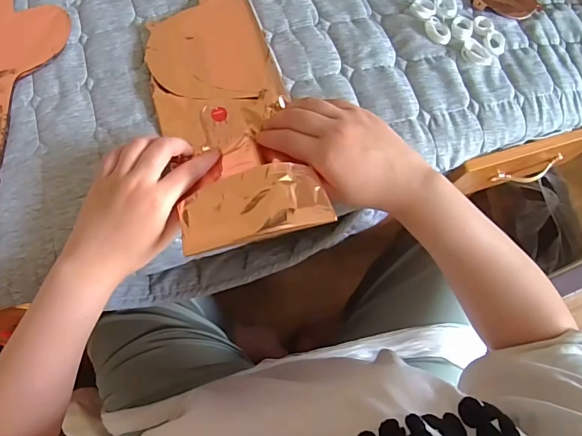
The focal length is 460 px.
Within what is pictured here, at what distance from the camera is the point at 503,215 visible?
1.037m

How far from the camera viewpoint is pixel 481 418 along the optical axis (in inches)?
10.84

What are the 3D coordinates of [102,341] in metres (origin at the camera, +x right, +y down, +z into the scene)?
(-0.259, 0.175, 0.587)

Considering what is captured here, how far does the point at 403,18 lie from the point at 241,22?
0.180m

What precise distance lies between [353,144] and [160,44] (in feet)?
0.763

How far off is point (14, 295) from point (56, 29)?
309 mm

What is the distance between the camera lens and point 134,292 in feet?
1.705

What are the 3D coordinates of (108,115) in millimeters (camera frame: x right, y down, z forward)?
(-179, -106, 430)

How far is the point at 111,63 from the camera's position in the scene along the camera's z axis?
17.34 inches

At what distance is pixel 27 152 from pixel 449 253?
1.382ft

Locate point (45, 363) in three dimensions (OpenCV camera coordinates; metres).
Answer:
(-0.208, 0.128, 0.343)

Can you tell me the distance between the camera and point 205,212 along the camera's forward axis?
1.219 feet

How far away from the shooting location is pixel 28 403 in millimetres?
330

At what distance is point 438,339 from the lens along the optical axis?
0.578 metres

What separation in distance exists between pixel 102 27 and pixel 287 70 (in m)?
0.211

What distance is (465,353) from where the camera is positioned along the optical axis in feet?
1.912

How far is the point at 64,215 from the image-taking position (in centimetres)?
40.1

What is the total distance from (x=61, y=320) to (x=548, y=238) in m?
1.048
